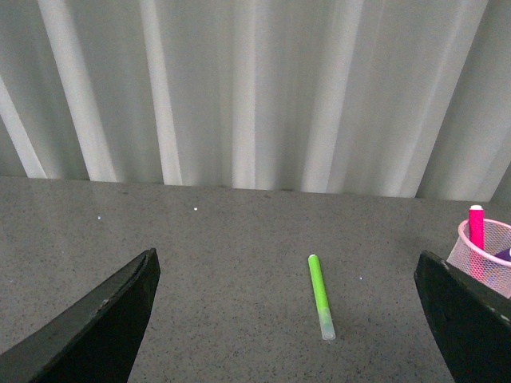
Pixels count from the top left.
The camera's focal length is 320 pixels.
(1) how far is the hand from the pink pen at <476, 215> at the finger tips
Round it. Tell me briefly.
Solution: 38 cm, roughly.
(2) Tell me how much farther the gripper must advance to line up with the green marker at <320, 294>. Round it. Answer in a sentence.
Solution: I'd say 22 cm.
(3) In the camera's picture, would you move the gripper up or down to point at the green marker at <320, 294>? Answer in a sentence.
Solution: Move down in the image.
(4) The green marker at <320, 294> left of the gripper?
Solution: no
